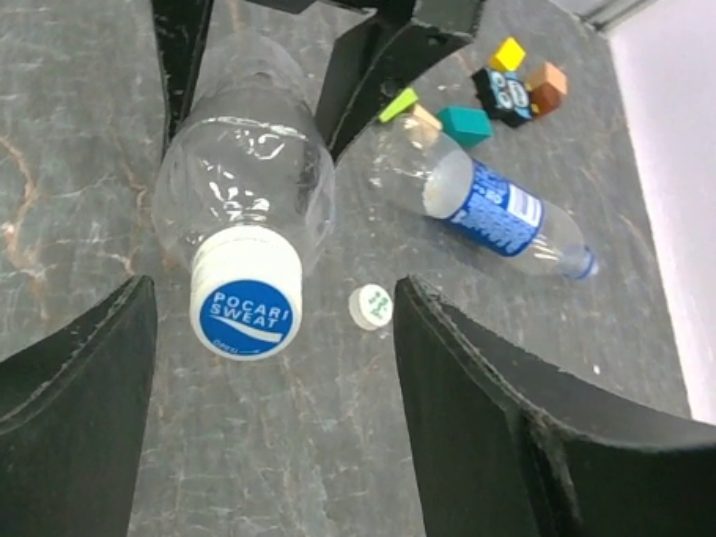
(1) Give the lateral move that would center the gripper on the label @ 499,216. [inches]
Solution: right 6.6 in
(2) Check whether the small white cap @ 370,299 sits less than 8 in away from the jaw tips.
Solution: no
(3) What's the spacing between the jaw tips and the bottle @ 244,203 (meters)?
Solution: 0.057 m
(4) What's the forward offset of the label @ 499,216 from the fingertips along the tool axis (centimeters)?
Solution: 23.8 cm
